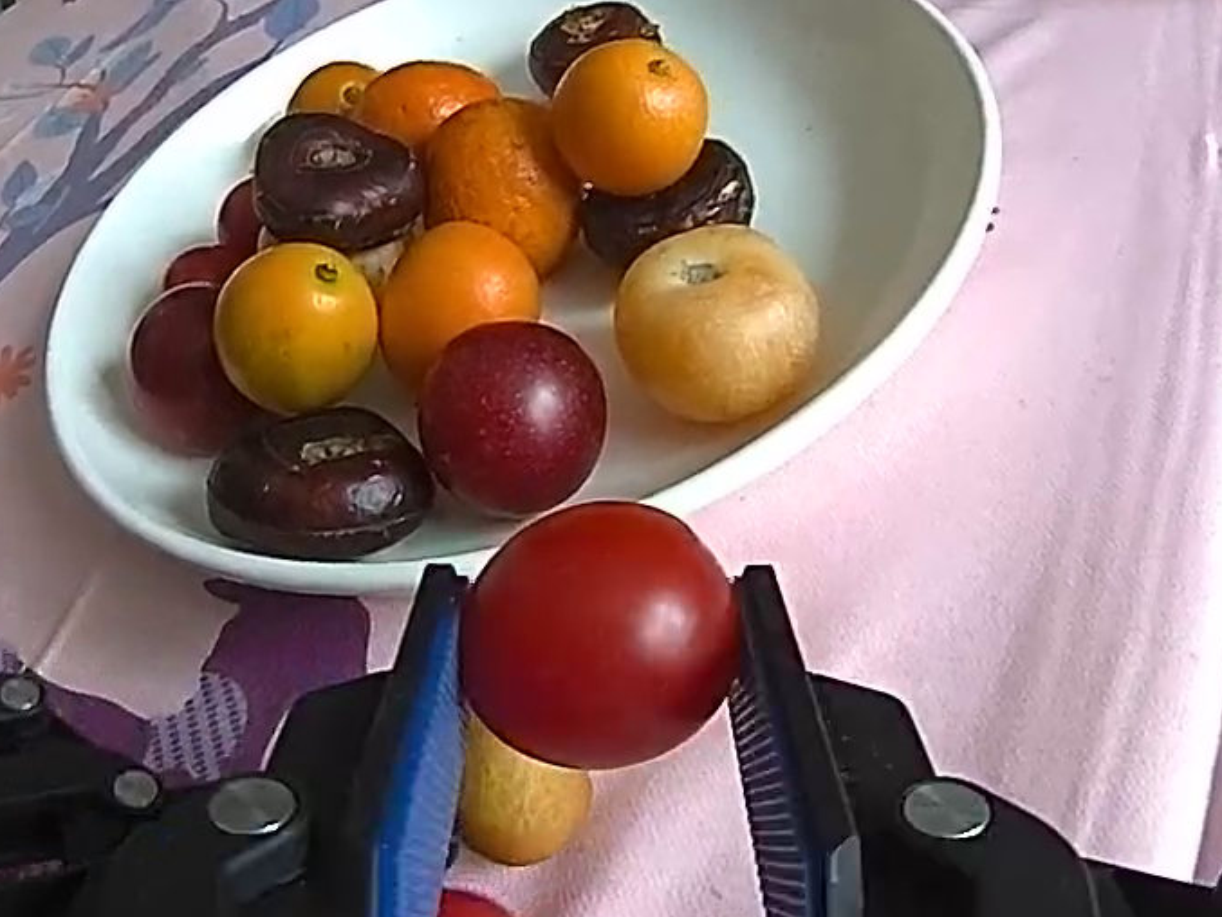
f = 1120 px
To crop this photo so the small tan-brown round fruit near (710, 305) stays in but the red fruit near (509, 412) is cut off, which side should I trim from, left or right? left
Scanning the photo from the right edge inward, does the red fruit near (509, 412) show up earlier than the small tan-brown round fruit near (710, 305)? no
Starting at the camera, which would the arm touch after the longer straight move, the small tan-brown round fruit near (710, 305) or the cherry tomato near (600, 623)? the small tan-brown round fruit
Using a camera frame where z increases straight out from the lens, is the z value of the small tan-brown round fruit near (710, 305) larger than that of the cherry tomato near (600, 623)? yes
